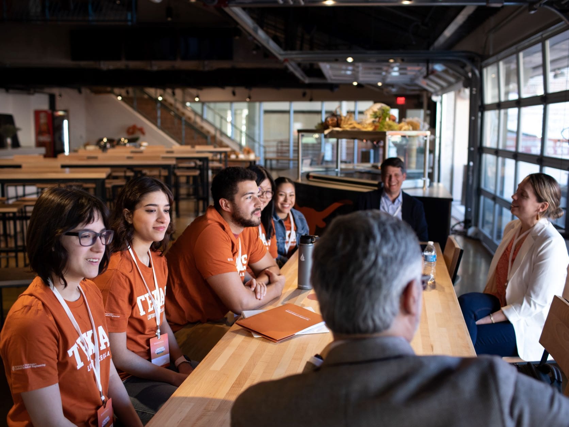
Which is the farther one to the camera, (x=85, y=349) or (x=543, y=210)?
(x=543, y=210)

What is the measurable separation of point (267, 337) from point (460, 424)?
1131 millimetres

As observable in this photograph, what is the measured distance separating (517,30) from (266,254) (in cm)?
437

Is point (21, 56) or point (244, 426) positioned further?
point (21, 56)

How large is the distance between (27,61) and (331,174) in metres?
8.44

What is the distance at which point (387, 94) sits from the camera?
15508 millimetres

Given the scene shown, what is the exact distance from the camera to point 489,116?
7367mm

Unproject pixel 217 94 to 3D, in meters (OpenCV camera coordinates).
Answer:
(-2.36, -4.20, 18.06)

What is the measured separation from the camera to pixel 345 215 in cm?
90

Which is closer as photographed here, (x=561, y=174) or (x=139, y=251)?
(x=139, y=251)

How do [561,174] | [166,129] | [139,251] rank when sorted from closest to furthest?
[139,251] < [561,174] < [166,129]

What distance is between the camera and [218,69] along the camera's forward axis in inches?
519

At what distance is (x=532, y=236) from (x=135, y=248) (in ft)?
6.79

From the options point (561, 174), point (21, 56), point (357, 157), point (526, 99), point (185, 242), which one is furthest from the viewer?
point (21, 56)

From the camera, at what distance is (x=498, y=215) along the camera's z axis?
259 inches

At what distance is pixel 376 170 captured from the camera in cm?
654

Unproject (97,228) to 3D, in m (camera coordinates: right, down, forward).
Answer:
(-0.59, 0.05, 1.61)

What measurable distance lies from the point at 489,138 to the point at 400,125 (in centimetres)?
243

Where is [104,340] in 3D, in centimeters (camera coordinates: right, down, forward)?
(-59, 41, 167)

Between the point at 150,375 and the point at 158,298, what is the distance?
31 cm

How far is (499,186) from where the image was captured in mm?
6754

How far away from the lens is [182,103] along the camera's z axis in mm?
18453

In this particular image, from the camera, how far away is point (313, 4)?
177 inches
